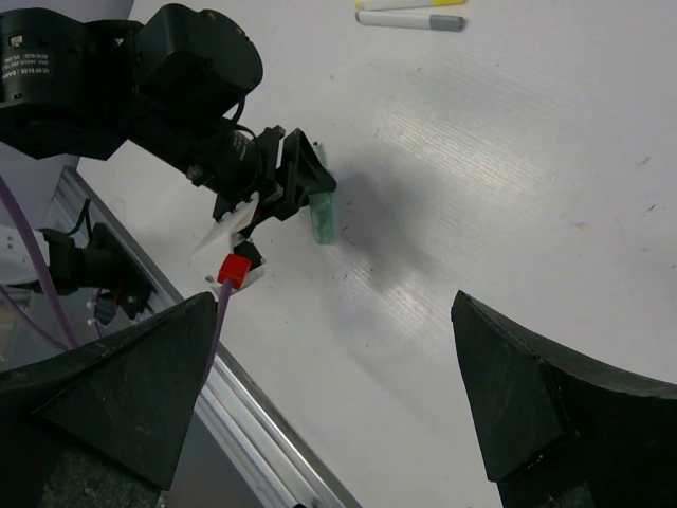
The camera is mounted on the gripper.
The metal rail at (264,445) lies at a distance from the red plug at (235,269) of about 11.2 inches.
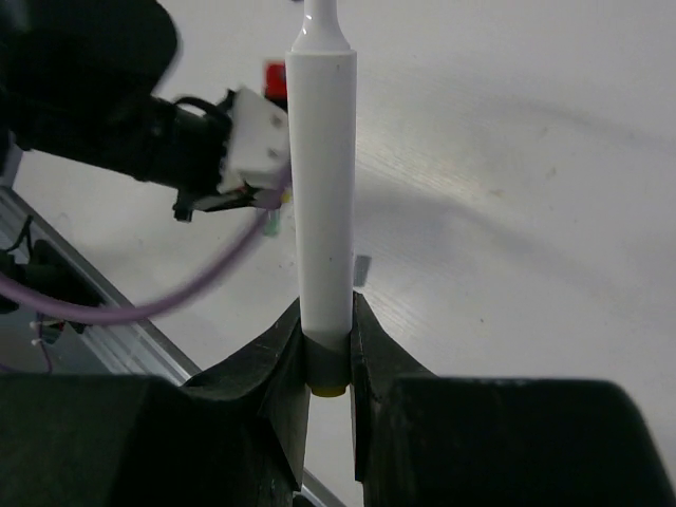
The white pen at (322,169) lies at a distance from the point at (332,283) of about 1.1 inches.
